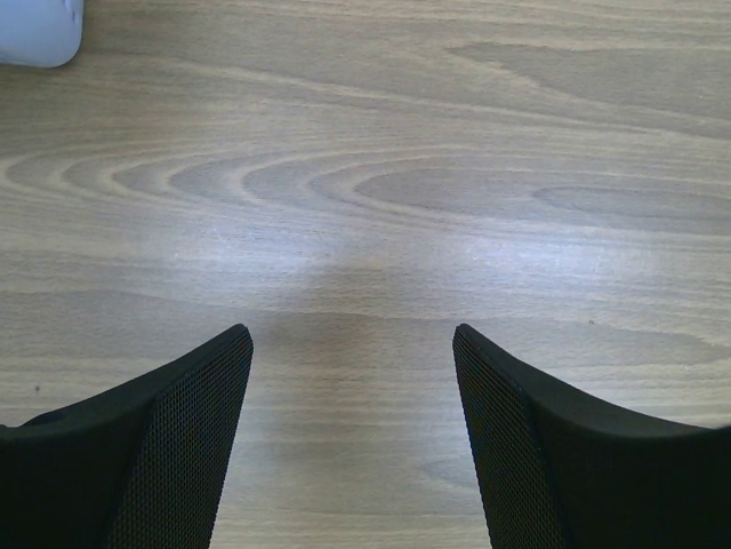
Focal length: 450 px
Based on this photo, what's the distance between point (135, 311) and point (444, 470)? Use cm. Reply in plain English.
About 17.9 centimetres, straight-line.
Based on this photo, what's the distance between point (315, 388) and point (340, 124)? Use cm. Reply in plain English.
About 13.6 centimetres, straight-line.
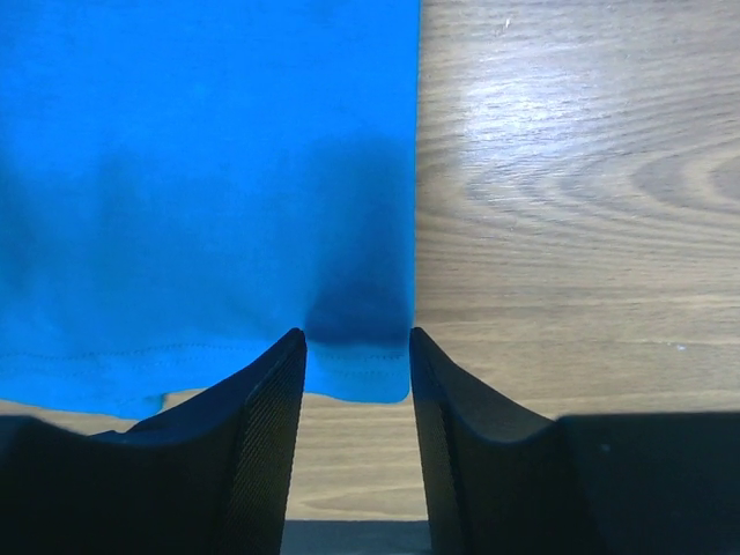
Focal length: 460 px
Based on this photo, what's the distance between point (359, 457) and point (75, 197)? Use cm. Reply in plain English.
About 15.2 centimetres, straight-line.
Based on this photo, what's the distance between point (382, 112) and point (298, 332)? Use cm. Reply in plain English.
About 7.1 centimetres, straight-line.
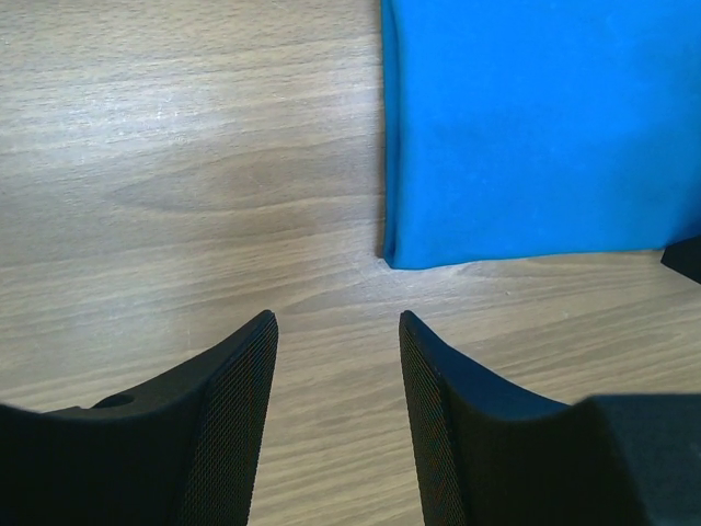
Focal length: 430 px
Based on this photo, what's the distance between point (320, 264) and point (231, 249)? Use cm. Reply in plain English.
About 4.4 centimetres, straight-line.
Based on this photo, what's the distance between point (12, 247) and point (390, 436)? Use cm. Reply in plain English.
About 21.5 centimetres, straight-line.
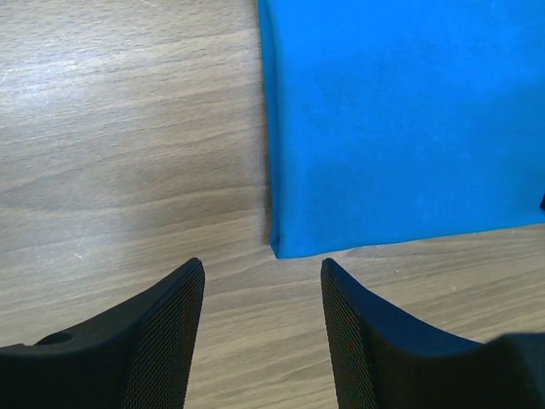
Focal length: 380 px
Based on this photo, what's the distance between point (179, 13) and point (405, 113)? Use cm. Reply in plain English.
About 11.7 centimetres, straight-line.
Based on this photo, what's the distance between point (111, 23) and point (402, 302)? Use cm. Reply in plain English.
About 21.6 centimetres, straight-line.
